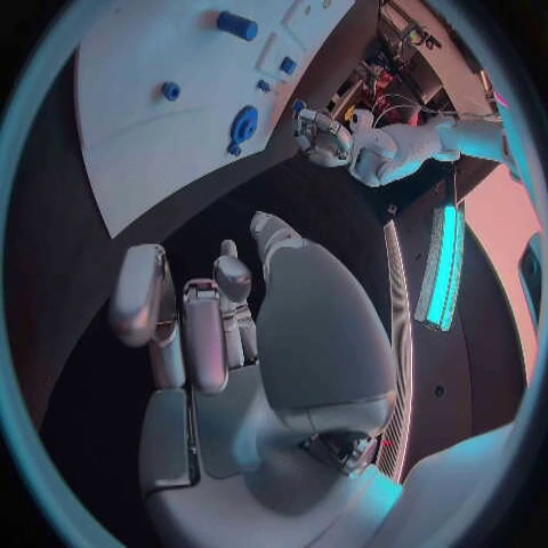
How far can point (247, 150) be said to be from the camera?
31.7 cm

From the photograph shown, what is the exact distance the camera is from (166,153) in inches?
5.58

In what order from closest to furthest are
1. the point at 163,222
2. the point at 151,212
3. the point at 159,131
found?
the point at 159,131 → the point at 151,212 → the point at 163,222

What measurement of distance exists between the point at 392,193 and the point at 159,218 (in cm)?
307.3

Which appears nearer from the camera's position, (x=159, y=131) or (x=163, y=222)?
(x=159, y=131)

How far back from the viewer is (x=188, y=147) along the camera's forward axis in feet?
0.556

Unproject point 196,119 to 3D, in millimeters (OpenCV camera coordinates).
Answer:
(-91, -155, 144)

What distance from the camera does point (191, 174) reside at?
0.215 metres

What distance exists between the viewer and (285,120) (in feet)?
1.156

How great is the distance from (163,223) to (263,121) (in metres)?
0.264

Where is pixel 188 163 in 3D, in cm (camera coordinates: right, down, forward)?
(-12.2, -13.4, 19.3)

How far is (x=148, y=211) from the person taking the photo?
184 mm

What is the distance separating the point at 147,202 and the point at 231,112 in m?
0.163

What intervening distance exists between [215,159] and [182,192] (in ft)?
0.251

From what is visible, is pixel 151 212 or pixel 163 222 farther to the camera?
pixel 163 222

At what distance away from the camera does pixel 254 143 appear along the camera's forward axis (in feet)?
1.037

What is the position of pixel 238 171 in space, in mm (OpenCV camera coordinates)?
(-84, -218, 374)

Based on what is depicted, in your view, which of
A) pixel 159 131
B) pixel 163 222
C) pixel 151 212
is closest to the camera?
pixel 159 131

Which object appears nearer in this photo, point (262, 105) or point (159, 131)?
point (159, 131)

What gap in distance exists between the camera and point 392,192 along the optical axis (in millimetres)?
2001

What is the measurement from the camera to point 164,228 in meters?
0.253

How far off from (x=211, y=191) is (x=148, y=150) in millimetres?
219

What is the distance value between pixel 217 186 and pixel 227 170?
0.130 ft
